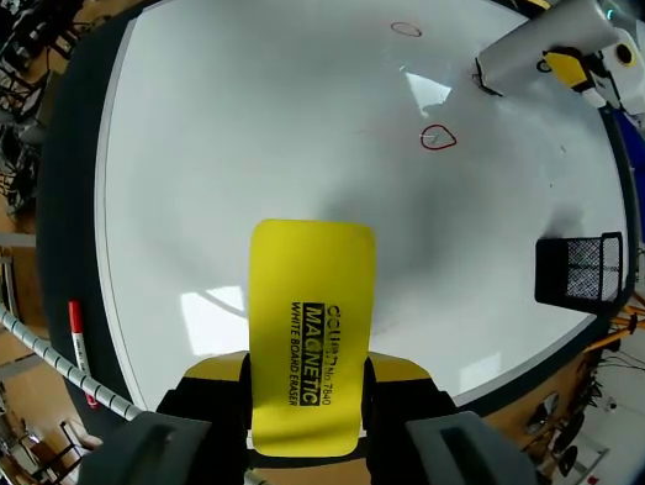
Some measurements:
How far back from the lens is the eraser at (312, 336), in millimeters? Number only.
88
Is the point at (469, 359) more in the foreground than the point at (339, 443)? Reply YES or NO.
NO
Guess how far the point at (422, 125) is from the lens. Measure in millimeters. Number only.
216
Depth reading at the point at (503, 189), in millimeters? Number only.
220
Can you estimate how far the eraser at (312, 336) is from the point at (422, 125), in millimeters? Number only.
216
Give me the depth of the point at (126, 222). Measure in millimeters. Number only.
194
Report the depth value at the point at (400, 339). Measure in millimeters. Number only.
208
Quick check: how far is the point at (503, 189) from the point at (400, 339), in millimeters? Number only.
186
